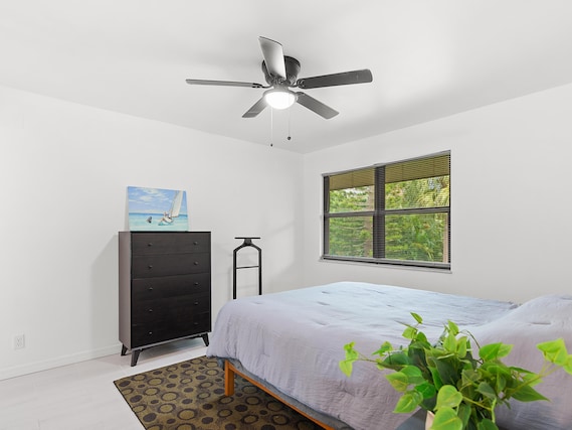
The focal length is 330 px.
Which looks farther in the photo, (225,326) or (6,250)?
(6,250)

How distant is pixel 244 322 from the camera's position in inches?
88.9

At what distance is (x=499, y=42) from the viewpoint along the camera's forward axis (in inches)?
84.3

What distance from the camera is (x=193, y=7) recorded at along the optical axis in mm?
1821

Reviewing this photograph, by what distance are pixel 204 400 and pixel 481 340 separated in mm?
1976

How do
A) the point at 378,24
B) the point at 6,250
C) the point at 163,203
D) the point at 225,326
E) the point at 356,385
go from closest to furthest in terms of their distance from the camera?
the point at 356,385 → the point at 378,24 → the point at 225,326 → the point at 6,250 → the point at 163,203

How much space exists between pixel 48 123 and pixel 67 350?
2.15m

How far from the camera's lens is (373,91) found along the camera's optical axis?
2.91 meters

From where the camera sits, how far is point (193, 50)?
7.38 feet

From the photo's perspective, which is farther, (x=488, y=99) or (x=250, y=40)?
(x=488, y=99)

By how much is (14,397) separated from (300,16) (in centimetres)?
335

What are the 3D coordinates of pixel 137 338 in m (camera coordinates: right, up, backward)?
(-1.39, -1.16, -3.09)

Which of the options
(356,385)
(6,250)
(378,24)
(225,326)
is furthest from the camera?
(6,250)

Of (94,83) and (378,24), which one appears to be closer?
(378,24)

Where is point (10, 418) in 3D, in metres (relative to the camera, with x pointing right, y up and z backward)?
(-1.84, -1.36, -2.22)

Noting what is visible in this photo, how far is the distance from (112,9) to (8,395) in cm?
286

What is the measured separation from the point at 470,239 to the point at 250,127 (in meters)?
2.71

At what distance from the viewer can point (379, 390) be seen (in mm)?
1405

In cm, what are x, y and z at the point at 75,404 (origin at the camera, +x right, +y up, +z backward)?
(-152, -137, -240)

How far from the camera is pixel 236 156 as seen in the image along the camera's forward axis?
4437 millimetres

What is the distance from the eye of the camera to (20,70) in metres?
2.59

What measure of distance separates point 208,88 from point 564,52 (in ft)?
8.78

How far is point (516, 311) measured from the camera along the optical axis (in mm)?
1655
